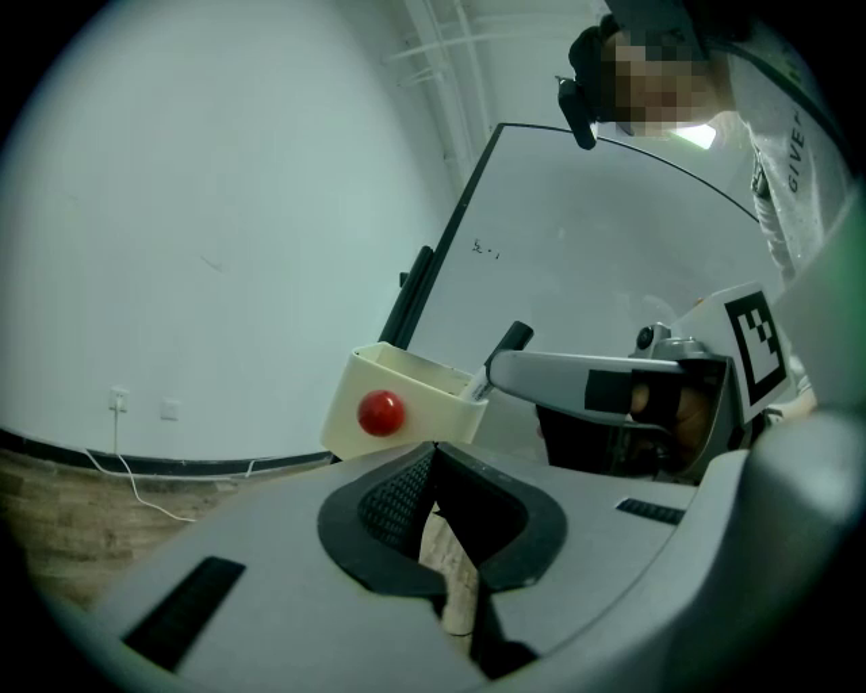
Query: Camera distance of the round red magnet? Reply in plain English.
Result: The round red magnet has a depth from the camera of 12.0 cm.
Query: Jaw opening for the round red magnet? Reply in plain English.
Result: To grasp the round red magnet, the gripper must open about 2.9 cm.
Query: From the camera, how far is the cream plastic tray? Reply in plain English.
Result: The cream plastic tray is at a depth of 14.0 cm.
